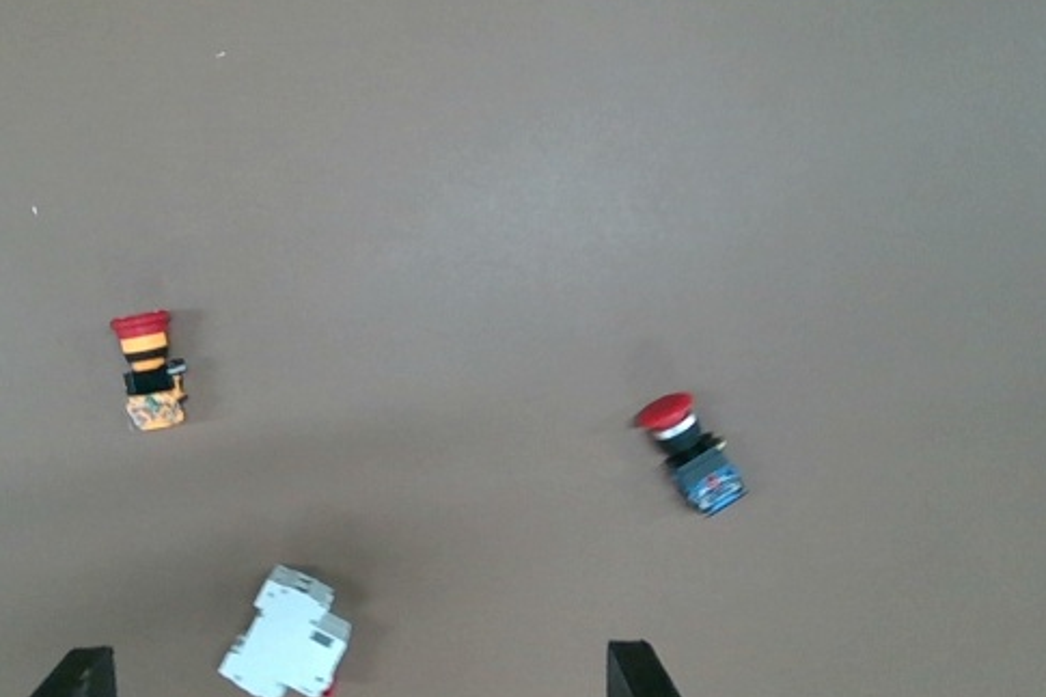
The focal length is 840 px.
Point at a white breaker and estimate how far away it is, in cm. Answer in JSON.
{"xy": [285, 633], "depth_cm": 55.1}
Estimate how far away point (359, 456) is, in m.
0.580
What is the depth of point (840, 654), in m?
0.582
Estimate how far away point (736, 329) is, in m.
0.568
